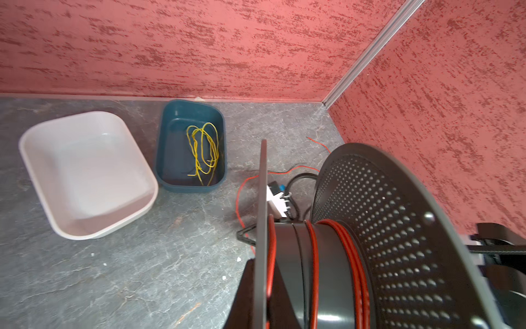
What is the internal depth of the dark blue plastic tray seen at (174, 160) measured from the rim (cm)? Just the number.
6.2
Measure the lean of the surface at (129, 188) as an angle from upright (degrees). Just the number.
87
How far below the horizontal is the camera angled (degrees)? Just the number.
53
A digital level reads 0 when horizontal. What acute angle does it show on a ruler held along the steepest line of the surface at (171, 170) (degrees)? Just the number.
2
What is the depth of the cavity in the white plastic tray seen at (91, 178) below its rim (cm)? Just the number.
6.4
